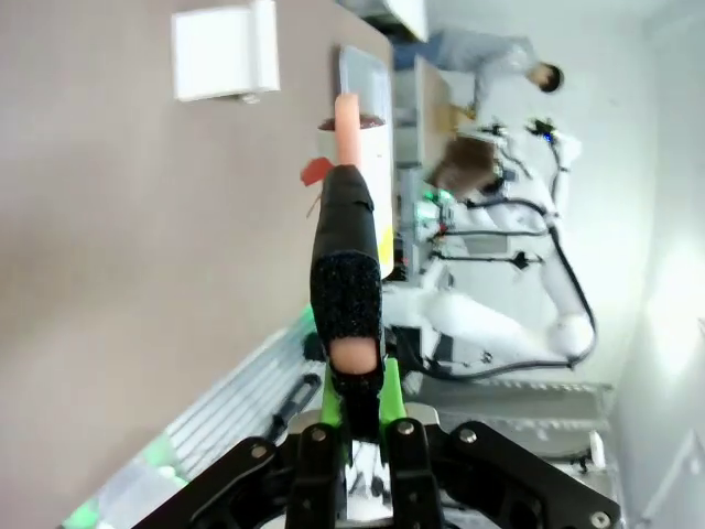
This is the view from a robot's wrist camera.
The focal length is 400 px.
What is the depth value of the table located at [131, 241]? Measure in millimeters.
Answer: 342 mm
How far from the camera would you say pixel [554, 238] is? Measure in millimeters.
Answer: 1033 mm
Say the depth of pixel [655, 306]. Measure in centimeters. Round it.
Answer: 298 cm
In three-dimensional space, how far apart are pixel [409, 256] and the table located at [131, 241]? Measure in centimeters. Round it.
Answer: 201 cm
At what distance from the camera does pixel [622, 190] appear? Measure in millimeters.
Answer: 3241 mm
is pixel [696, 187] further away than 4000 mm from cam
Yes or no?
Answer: no
